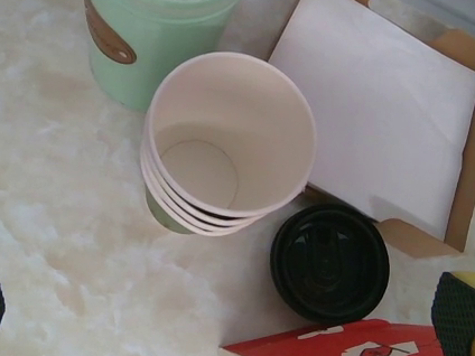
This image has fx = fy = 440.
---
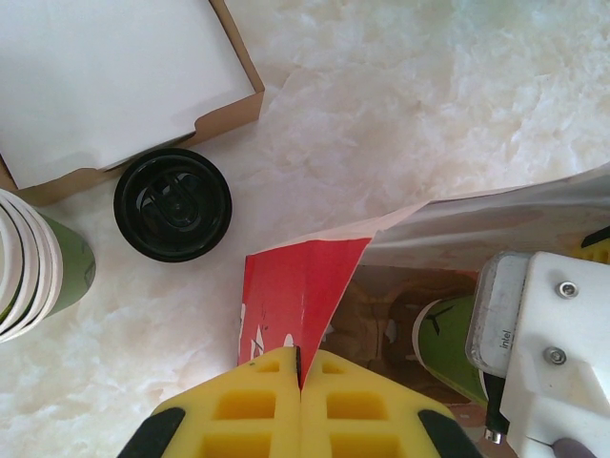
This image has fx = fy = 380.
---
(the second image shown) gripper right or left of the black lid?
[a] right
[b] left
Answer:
a
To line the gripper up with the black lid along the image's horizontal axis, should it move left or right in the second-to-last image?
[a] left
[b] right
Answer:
b
